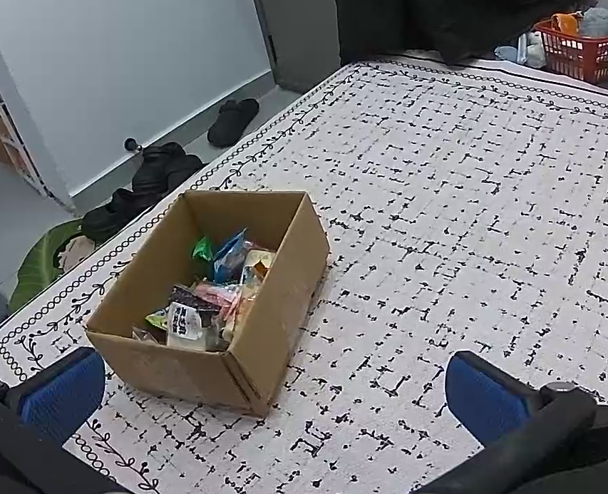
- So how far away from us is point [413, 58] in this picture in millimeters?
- around 860 mm
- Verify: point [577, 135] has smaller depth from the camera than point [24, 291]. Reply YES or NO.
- YES
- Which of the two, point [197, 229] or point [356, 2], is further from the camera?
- point [356, 2]
